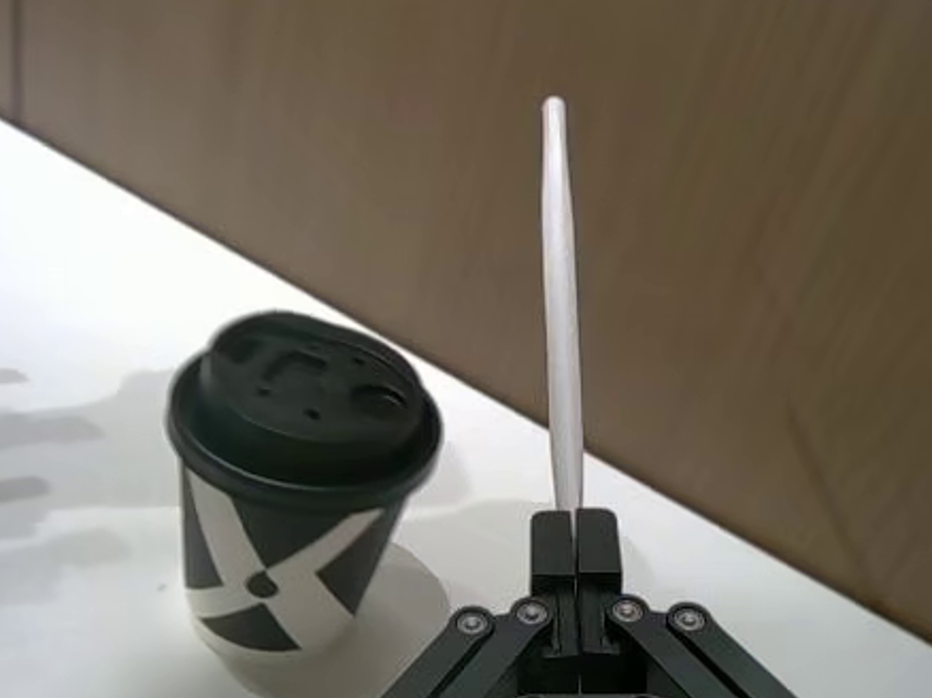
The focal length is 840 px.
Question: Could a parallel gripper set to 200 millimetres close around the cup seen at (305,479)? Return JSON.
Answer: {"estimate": true}

